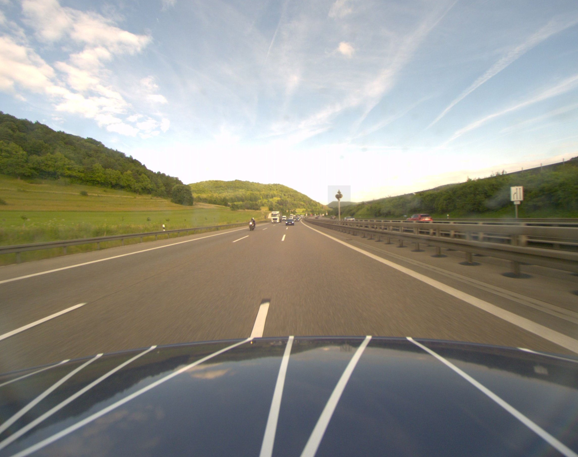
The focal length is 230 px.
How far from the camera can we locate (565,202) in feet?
73.1

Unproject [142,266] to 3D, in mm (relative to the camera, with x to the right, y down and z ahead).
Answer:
(-5540, 1429, 8801)

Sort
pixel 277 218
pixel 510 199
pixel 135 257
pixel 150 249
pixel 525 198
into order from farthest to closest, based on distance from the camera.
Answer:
pixel 277 218 > pixel 510 199 > pixel 525 198 > pixel 150 249 > pixel 135 257

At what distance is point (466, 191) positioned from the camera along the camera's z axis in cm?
3570

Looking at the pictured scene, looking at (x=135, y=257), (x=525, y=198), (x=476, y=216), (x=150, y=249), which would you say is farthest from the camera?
(x=476, y=216)

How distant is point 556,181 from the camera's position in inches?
922

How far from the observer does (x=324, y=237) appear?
18.5 metres

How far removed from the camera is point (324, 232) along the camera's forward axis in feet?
81.0

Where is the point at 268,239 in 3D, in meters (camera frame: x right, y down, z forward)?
(-1.64, 0.84, 18.57)

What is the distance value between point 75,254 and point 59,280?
8116 millimetres

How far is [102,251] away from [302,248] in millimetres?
12168

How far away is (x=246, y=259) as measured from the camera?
9654 millimetres

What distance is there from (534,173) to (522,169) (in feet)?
8.74

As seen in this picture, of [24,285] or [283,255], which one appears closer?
[24,285]

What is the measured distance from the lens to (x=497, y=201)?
1213 inches

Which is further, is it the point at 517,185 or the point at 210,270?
the point at 517,185

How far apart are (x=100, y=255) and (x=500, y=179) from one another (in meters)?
44.5

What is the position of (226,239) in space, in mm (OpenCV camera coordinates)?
(-5430, 898, 19871)

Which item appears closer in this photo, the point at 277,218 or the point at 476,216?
the point at 476,216

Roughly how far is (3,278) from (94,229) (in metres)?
14.5

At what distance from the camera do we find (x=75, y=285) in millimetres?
6408

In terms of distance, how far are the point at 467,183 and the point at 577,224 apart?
68.2 ft

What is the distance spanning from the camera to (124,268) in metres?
8.54
